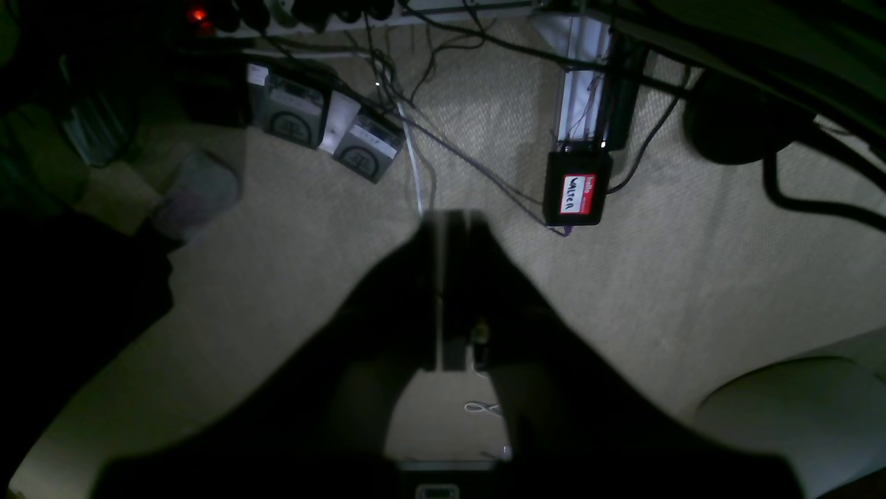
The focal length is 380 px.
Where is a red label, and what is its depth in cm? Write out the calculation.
Location: (577, 194)
Endpoints: (574, 214), (580, 174)
Size in pixels = √((580 - 574)² + (214 - 174)²) = 40 px
Physical size ≈ 6.9 cm
Distance from the camera = focal length · physical size / size in pixels = 380 · 6.9 / 40 = 65.5 cm
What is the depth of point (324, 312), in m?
0.87
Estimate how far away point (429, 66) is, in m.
0.60
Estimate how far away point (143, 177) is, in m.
0.73
